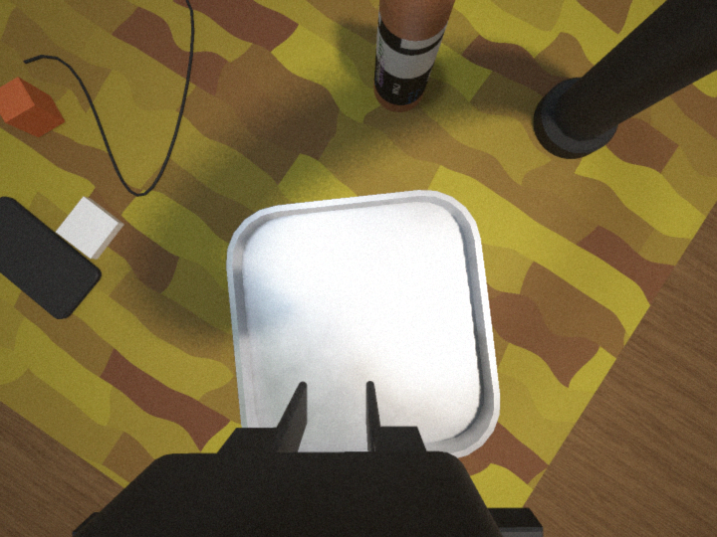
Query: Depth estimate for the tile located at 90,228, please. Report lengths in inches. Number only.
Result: 14.1
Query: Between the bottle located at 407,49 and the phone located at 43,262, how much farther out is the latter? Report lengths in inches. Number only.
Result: 3.5
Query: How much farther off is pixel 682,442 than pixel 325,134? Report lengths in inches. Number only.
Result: 28.6
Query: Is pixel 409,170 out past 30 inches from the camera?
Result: No.
